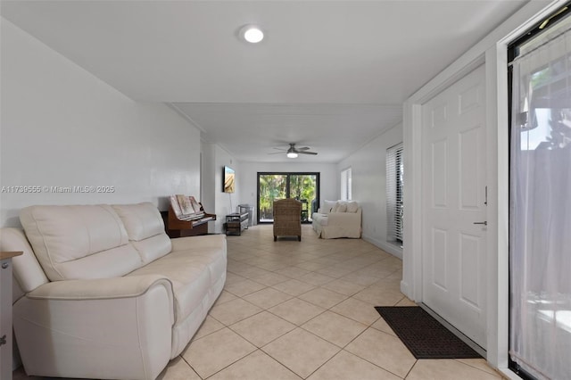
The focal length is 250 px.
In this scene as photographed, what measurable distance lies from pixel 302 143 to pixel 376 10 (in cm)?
470

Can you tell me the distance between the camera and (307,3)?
54.0 inches

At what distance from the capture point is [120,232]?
2023 mm

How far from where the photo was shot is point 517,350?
147 centimetres

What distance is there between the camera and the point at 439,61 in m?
1.99

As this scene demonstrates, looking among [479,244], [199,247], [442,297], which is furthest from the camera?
[199,247]

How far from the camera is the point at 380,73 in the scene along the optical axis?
85.5 inches

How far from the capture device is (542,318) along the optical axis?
51.7 inches

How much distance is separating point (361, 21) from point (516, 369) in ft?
7.65

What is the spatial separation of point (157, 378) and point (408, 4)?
261cm

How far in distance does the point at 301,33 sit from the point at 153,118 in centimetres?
245

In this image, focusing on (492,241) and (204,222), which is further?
(204,222)

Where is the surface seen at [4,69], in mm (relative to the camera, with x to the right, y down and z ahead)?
(-1760, -756, 1534)

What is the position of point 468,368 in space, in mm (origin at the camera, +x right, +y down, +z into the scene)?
(1171, 1143, 1567)

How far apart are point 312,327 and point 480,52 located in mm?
2409

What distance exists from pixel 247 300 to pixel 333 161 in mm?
7051

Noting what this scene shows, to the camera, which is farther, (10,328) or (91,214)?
(91,214)

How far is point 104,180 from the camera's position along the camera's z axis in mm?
2369

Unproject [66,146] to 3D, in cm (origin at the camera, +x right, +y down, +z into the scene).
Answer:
(-175, -35, 196)

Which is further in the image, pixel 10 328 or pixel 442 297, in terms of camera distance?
pixel 442 297

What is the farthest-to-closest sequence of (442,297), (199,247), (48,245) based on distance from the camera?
(199,247) > (442,297) > (48,245)

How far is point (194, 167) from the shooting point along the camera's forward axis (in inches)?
186

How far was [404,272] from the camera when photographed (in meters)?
2.77
